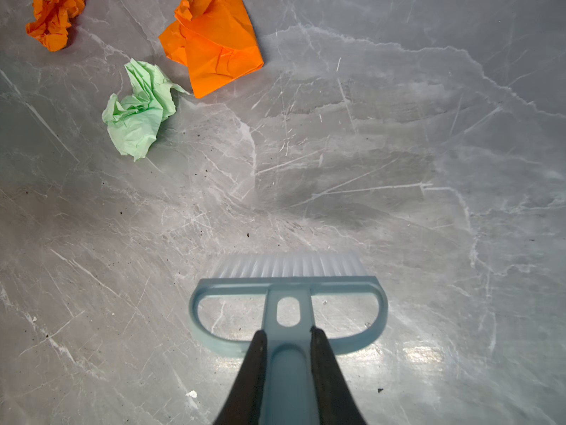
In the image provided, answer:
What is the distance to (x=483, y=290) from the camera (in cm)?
18.2

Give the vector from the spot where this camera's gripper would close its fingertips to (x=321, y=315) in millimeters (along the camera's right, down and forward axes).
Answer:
(33, 39, 122)

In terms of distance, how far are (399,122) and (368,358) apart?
191 millimetres

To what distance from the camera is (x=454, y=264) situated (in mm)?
187

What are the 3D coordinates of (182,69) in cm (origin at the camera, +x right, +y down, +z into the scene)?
(-11.0, -14.8, 26.2)

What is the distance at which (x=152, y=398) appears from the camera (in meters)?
0.272

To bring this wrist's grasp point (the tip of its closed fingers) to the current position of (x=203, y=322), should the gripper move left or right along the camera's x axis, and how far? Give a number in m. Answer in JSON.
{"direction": "left", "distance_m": 0.084}

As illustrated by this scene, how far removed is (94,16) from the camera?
0.985 feet

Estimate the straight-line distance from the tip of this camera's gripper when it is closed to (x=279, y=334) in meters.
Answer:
0.010

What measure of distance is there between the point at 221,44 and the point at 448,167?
233 millimetres

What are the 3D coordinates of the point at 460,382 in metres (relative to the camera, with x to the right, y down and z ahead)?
(0.139, 0.124, 0.187)

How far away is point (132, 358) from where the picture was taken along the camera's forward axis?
0.922 feet

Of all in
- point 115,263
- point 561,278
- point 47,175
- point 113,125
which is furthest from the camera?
point 47,175

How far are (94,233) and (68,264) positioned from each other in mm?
57

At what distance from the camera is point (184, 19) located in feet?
0.768

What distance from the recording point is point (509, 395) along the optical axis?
17.7cm

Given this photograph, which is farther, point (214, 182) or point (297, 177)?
point (214, 182)

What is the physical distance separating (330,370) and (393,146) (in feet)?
0.599

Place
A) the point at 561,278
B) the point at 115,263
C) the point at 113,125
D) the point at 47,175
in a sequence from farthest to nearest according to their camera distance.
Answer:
the point at 47,175 > the point at 115,263 > the point at 113,125 > the point at 561,278

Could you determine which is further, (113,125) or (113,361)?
(113,361)

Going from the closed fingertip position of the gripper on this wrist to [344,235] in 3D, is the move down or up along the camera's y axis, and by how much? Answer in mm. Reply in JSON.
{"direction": "up", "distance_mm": 29}

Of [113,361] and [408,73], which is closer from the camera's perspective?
[408,73]

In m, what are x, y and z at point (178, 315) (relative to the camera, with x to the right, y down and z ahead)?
(-0.112, 0.103, 0.263)

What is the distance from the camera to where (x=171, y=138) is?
266 mm

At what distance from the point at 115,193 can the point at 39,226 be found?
0.449 feet

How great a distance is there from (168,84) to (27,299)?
33.6cm

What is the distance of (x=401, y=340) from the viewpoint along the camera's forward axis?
7.83 inches
